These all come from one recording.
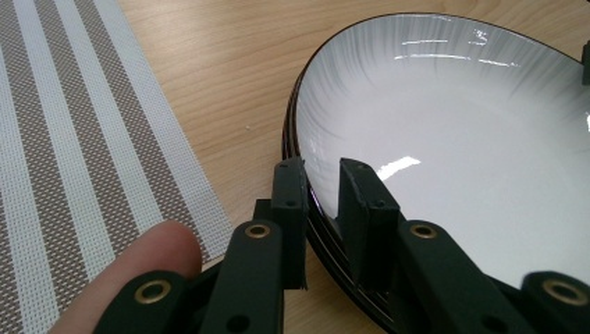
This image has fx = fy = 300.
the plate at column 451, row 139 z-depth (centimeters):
17.8
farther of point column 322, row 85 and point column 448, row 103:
point column 448, row 103
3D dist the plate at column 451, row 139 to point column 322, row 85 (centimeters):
8.7
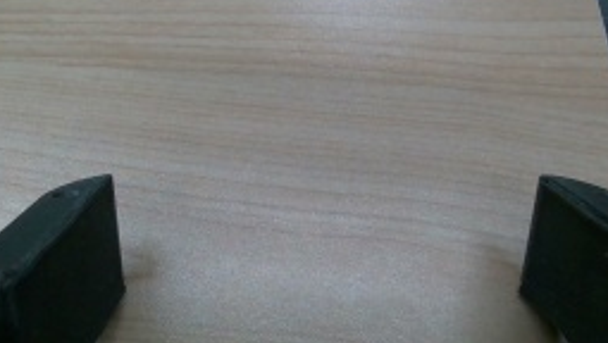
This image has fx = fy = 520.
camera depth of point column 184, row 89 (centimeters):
12.4
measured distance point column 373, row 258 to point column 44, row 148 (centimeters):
7.7
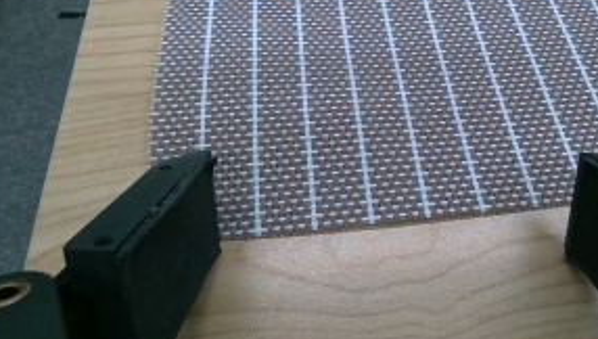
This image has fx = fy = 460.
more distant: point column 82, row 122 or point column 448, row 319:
point column 82, row 122
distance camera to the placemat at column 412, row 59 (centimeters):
12.3
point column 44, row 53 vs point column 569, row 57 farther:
point column 44, row 53
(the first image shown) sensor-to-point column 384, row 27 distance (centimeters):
17.3
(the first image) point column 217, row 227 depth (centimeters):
14.1
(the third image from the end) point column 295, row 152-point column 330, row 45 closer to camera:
point column 295, row 152
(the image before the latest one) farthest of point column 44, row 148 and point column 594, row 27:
point column 594, row 27
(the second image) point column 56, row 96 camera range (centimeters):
12.2
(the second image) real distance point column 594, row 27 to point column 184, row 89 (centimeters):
10.7
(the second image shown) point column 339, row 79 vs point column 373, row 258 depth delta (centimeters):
2.1
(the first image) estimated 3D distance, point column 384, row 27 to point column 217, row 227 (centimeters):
14.3
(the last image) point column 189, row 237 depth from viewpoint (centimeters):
8.1
